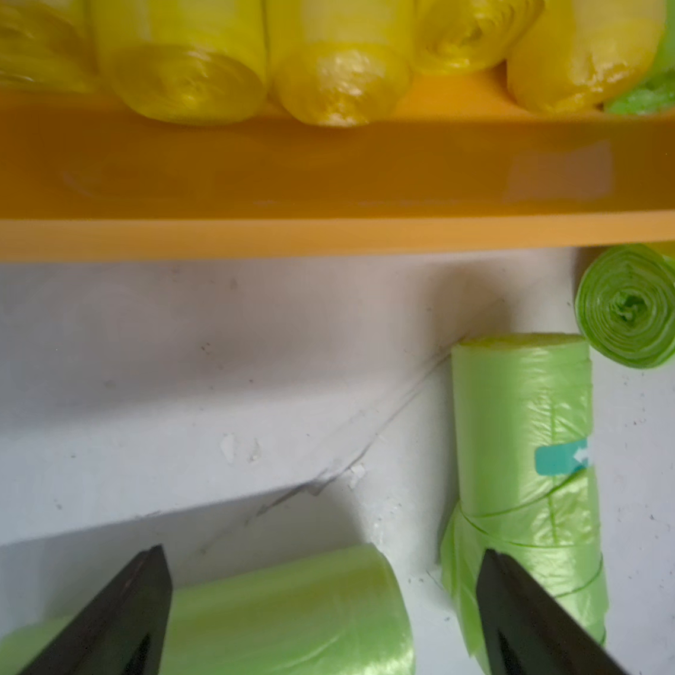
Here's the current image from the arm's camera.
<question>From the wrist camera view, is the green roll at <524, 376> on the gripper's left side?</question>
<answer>No</answer>
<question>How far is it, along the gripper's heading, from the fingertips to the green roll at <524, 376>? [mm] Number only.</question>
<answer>58</answer>
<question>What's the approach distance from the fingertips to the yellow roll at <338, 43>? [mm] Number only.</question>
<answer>74</answer>
